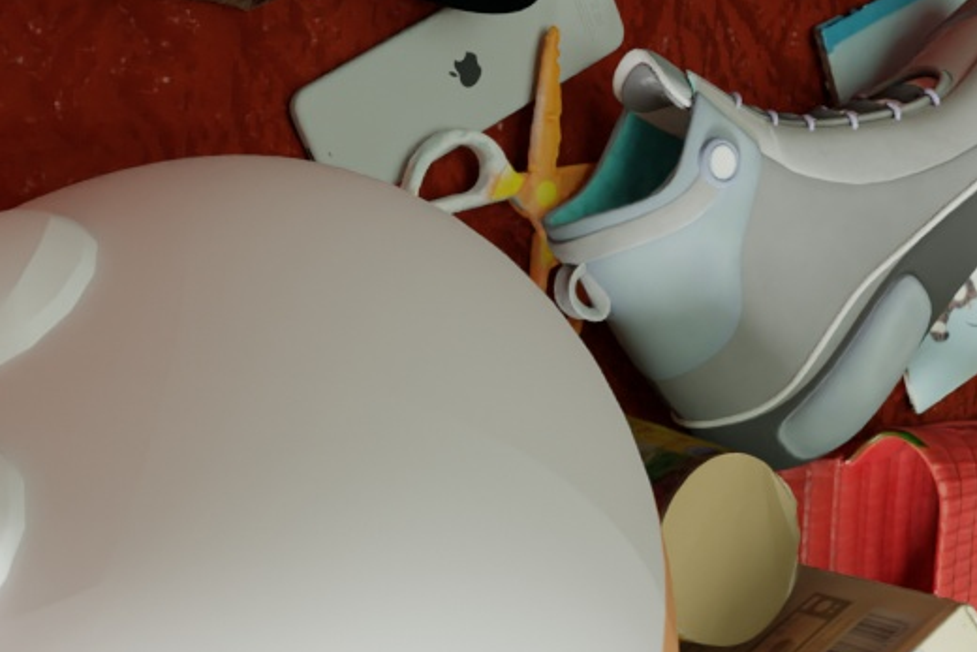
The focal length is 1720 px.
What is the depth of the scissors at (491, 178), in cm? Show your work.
Edges: (560, 37), (437, 205)
Physical size parallel to the image plane ≈ 7.8 cm
Apparent size = sqrt((560 - 437)^2 + (205 - 37)^2) = 208 px
Depth = focal length * physical size / apparent size = 1720 * 7.8 / 208 = 64.5 cm
